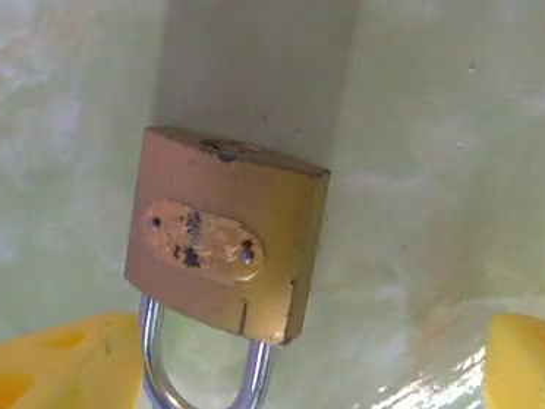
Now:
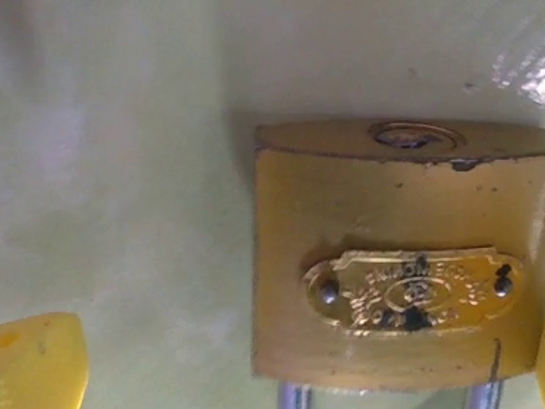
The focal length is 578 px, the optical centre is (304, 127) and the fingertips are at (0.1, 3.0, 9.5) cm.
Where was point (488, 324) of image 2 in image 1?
[237, 283]
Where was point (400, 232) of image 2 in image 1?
[189, 194]
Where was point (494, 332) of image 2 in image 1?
[241, 292]
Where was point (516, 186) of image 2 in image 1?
[259, 184]
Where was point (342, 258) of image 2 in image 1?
[161, 203]
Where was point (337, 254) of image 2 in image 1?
[160, 199]
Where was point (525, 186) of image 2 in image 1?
[265, 186]
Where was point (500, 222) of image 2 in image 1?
[248, 206]
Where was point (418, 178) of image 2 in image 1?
[200, 160]
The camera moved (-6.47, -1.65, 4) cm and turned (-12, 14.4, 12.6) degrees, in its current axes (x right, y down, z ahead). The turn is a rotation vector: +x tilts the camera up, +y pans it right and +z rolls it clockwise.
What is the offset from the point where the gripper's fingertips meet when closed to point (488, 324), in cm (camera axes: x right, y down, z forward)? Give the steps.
Same point in image 1: (237, 283)
Lens distortion: small
Without the rotation = (237, 283) rotated by (12, -14.4, -12.6) degrees = (112, 191)
Shift in x = 112 - 488 = -376 px
Pixels from centre = 112 - 304 = -192 px
Depth = (focal length * move right - pixels from centre * move ahead) / shift = (578 * (-6.47) - (-192) * 4) / (-376) = (-3739.66 - (-768)) / (-376) = -2971.66 / (-376) = 7.9 cm
Right of the camera = (x - centre x) * depth / focal length = (488 - 304) * 7.9 / 578 = 2.5 cm
Down from the camera = (y - centre y) * depth / focal length = (324 - 127) * 7.9 / 578 = 2.7 cm
Offset = (right, down, depth) - fingertips = (2.5, 2.7, 7.9) - (0.1, 3.0, 9.5) = (2.4, -0.3, -1.6) cm
Between the fingers? maybe
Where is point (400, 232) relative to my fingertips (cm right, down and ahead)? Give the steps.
Same point in image 1: (189, 194)
Lens distortion: small
Without the rotation = (189, 194) rotated by (12, -14.4, -12.6) degrees = (34, 116)
Shift in x = 34 - 400 = -366 px
Pixels from centre = 34 - 304 = -270 px
Depth = (focal length * move right - pixels from centre * move ahead) / shift = (578 * (-6.47) - (-270) * 4) / (-366) = (-3739.66 - (-1080)) / (-366) = -2659.66 / (-366) = 7.3 cm
Right of the camera = (x - centre x) * depth / focal length = (400 - 304) * 7.3 / 578 = 1.2 cm
Down from the camera = (y - centre y) * depth / focal length = (232 - 127) * 7.3 / 578 = 1.3 cm
Offset = (right, down, depth) - fingertips = (1.2, 1.3, 7.3) - (0.1, 3.0, 9.5) = (1.1, -1.7, -2.2) cm
Between the fingers? no
